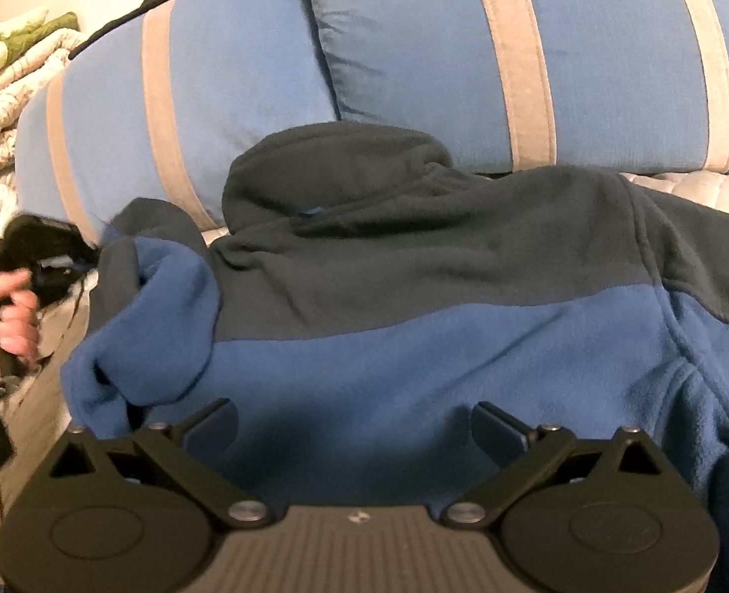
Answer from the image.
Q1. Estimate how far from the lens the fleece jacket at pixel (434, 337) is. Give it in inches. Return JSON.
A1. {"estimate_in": 7.8}

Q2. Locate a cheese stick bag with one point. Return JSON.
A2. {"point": null}

